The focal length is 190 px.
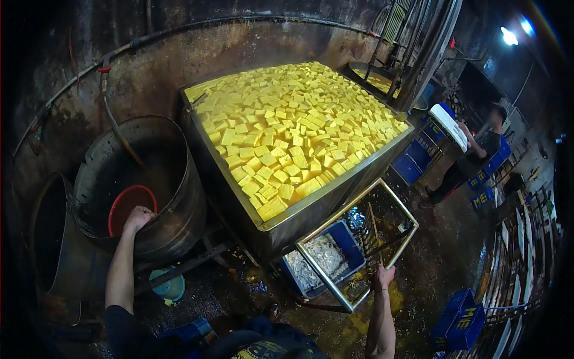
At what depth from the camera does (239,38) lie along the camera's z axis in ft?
3.064

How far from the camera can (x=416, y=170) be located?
1.653 metres

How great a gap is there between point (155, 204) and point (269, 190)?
19.78 inches

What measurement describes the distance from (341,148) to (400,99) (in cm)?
84.1

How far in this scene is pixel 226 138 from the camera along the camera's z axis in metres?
0.759

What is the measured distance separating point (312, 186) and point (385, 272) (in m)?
0.412

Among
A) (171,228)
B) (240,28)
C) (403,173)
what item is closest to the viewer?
(171,228)

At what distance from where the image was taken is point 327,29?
1.204 m

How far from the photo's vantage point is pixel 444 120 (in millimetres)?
1134

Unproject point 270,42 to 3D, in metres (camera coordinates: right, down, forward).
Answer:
(-0.121, -1.033, 1.092)

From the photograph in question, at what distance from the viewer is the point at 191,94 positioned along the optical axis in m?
0.930

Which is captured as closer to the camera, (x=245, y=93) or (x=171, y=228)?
(x=171, y=228)

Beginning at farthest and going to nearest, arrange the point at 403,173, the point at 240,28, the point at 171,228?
the point at 403,173 → the point at 240,28 → the point at 171,228

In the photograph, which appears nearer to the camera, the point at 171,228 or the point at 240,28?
the point at 171,228

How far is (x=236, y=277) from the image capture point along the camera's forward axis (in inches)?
47.46

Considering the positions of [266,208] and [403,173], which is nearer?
[266,208]

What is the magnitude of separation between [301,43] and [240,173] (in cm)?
128.3

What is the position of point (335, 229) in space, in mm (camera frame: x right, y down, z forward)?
(334, 331, 1208)

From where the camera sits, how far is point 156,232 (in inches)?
17.82

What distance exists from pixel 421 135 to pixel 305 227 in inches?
84.63

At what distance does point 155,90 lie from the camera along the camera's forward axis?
0.858 meters

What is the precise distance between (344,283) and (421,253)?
3.245 feet

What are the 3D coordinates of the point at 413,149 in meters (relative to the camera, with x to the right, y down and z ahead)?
(1.487, -0.375, 1.775)
